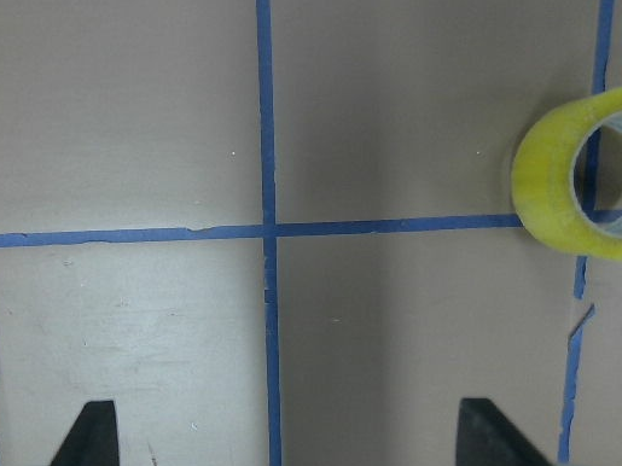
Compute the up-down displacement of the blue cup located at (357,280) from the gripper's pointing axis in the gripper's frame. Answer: This image doesn't seem to have a blue cup in it.
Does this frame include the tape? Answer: Yes
